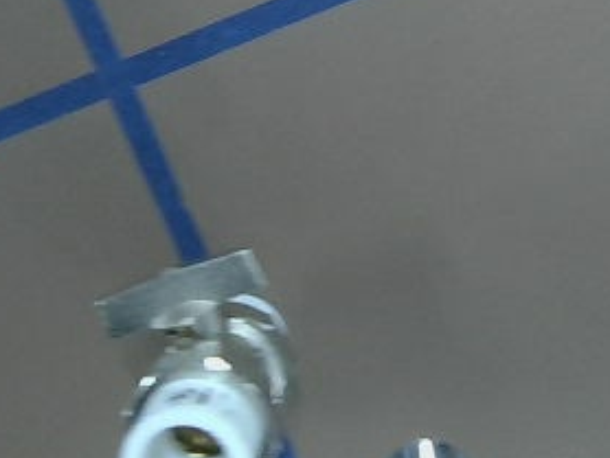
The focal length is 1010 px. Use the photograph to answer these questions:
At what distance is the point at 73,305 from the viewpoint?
0.356m

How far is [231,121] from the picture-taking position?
1.098 ft

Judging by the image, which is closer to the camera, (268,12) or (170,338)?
(268,12)

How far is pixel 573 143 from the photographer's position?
0.325m

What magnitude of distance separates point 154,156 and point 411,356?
0.109m

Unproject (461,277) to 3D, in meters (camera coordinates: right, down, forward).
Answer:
(0.052, 0.016, 0.340)

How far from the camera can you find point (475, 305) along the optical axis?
0.342 meters

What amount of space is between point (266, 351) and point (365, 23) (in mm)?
111

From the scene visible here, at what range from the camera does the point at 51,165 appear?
13.56 inches

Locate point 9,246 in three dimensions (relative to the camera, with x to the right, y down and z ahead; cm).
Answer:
(-10.0, 0.5, 35.3)

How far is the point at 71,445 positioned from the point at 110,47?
14.1cm

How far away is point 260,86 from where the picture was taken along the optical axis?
331 mm

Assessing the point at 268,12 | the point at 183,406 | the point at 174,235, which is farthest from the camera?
the point at 174,235

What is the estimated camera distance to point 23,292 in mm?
357

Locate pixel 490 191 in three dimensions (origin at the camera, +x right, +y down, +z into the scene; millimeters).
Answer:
(61, -12, 332)

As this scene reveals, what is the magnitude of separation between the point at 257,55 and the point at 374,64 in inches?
1.50

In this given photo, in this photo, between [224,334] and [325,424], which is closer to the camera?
[224,334]

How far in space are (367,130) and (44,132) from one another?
0.354ft

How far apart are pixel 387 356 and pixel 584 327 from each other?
0.067 metres

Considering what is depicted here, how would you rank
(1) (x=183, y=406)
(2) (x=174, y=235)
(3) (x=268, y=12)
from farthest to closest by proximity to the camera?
(2) (x=174, y=235)
(3) (x=268, y=12)
(1) (x=183, y=406)

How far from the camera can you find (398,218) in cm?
33.7

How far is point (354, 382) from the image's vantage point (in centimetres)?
35.3

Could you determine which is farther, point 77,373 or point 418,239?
point 77,373
